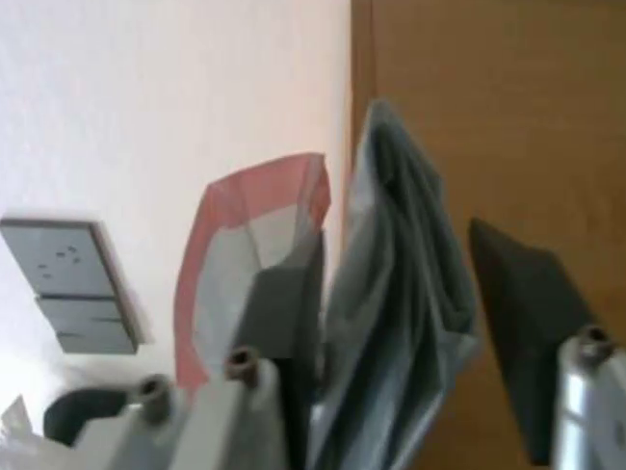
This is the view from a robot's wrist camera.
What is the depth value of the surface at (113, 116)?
39 centimeters.
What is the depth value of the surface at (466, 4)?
28 centimeters.
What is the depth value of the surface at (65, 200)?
46 centimeters.
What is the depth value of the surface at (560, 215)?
19 centimeters.
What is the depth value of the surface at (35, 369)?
64 centimeters.
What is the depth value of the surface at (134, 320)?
56 centimeters.
